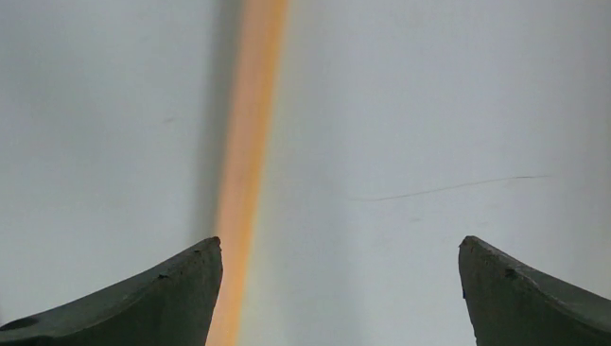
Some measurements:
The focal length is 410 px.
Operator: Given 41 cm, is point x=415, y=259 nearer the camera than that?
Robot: yep
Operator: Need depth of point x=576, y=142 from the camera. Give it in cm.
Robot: Approximately 25.9 cm.
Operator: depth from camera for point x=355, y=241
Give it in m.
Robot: I'd say 0.282 m.
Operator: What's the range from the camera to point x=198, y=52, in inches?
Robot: Somewhere near 10.1 in.
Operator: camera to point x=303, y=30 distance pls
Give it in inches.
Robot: About 9.9 in from the camera.
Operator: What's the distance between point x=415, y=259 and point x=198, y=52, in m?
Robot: They're about 0.198 m apart.
